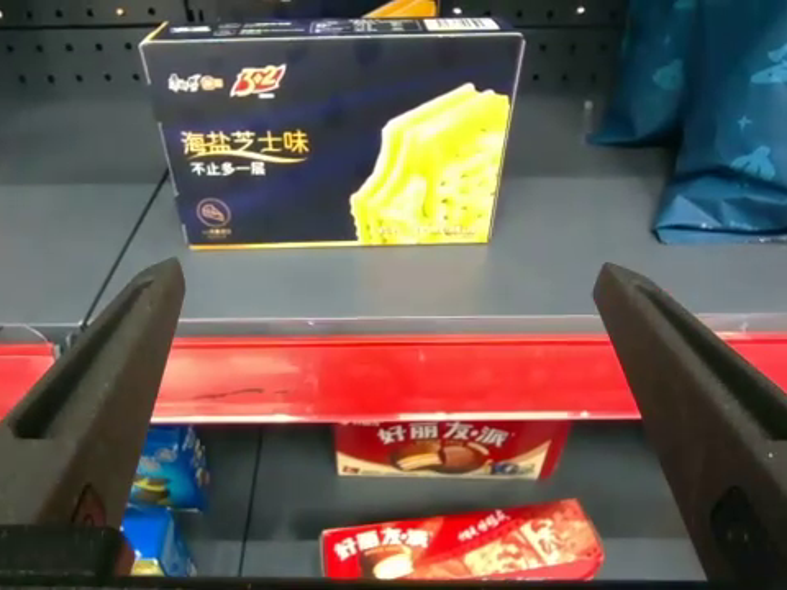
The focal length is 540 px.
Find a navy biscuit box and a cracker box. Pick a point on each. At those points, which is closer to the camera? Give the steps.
Navy biscuit box: at (333, 120), depth: about 25.9 cm
Cracker box: at (533, 541), depth: about 47.2 cm
Depths: 25.9 < 47.2
Answer: navy biscuit box
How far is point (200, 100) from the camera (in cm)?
25.3
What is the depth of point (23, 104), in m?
0.459
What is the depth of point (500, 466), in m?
0.616
